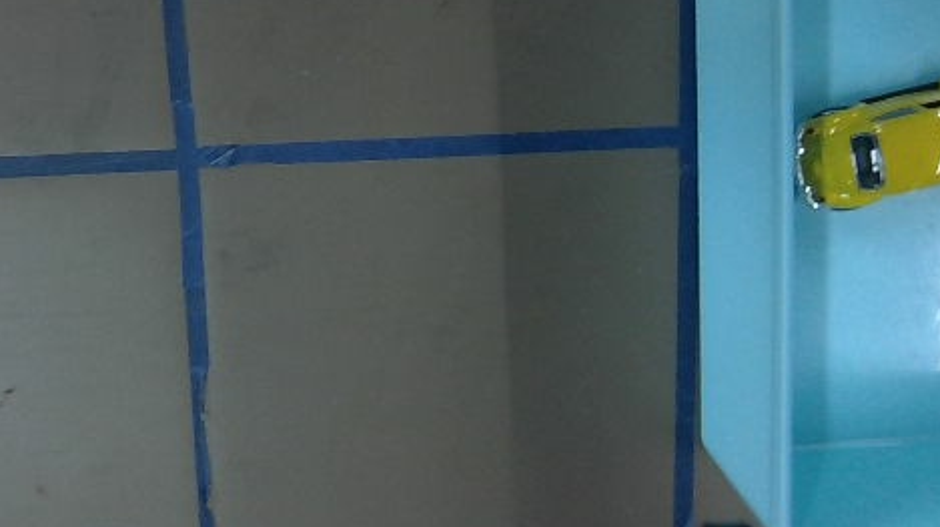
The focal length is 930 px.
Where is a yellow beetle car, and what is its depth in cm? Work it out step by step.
Pixel: (904, 141)
Endpoints: (879, 97), (906, 191)
Size in pixels = √((906 - 879)² + (191 - 97)²) = 98 px
Physical size ≈ 4.5 cm
Distance from the camera = focal length · physical size / size in pixels = 930 · 4.5 / 98 = 42.7 cm
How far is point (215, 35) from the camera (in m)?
0.43
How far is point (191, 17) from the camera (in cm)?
42.9
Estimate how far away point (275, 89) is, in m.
0.43
